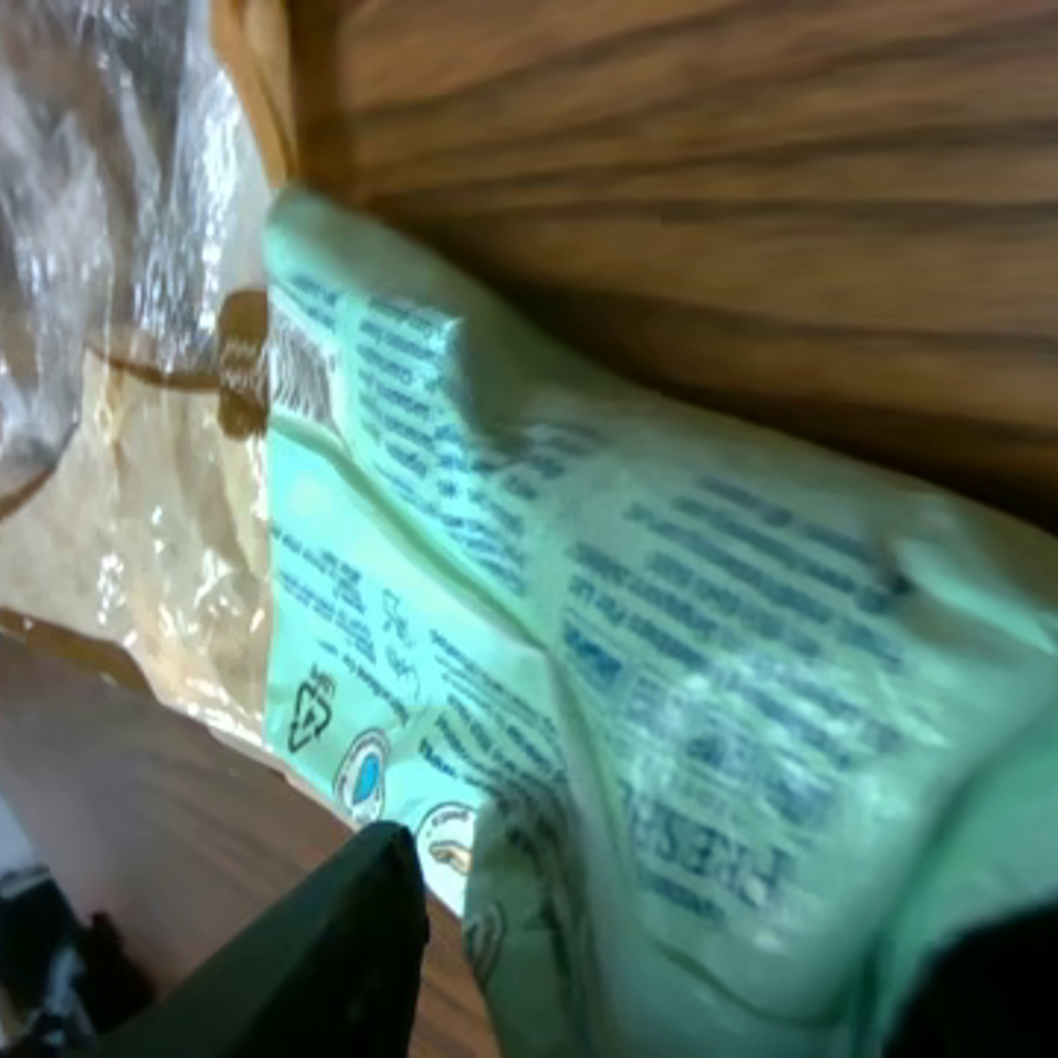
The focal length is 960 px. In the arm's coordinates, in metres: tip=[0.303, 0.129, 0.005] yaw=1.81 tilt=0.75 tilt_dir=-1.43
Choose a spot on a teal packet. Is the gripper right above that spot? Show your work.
Teal packet: pixel (768, 721)
Spot straight below the gripper: (651, 874)
Offset right in the image ~ 0.017 m
Offset up in the image ~ 0.028 m
Image right, in the arm's axes = (cos(yaw), sin(yaw)) = (cos(1.81), sin(1.81)) = (-0.237, 0.972)
Image up, in the arm's axes = (-sin(yaw), cos(yaw)) = (-0.972, -0.237)
Move = offset right * image right + offset up * image up = 0.017 * (-0.237, 0.972) + 0.028 * (-0.972, -0.237) = (-0.031, 0.010) m
Target = tip + move = (0.303, 0.129) + (-0.031, 0.010) = (0.272, 0.139) m
Distance to move = sqrt((-0.031)**2 + 0.010**2) = 0.033 m
Lined up (within 0.02 m)? 0.033 >= 0.02, so no
